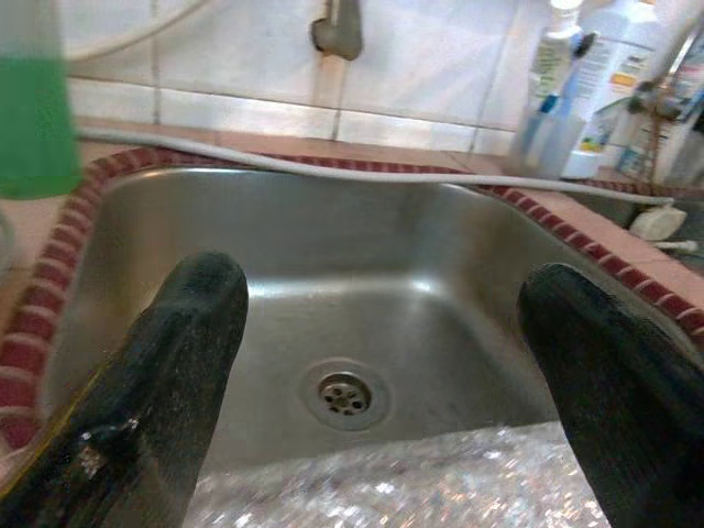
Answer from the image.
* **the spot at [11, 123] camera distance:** 10.0 in
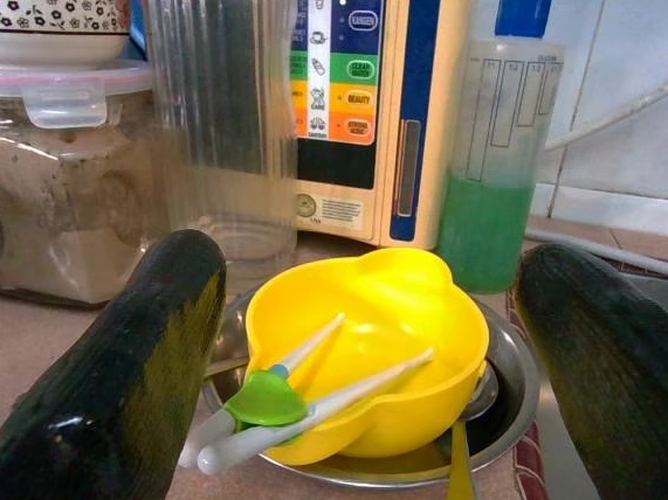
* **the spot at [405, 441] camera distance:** 7.2 in
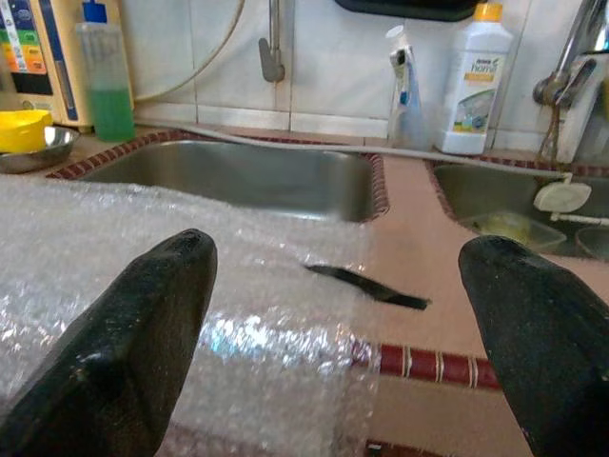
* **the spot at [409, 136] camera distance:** 24.1 in
